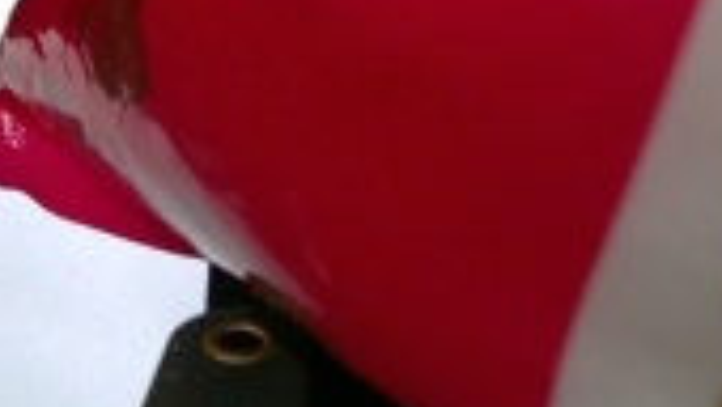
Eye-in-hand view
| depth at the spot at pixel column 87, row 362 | 22.5 cm |
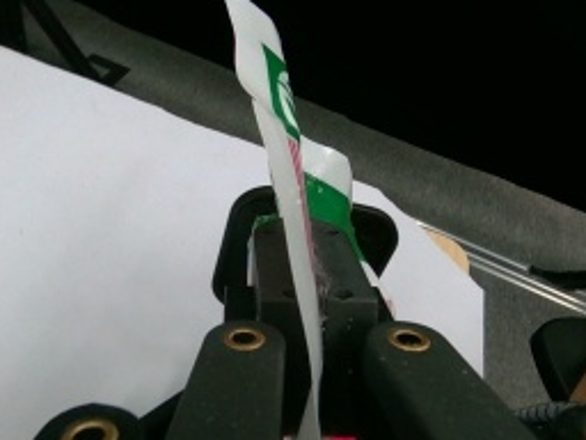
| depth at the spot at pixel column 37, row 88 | 44.3 cm |
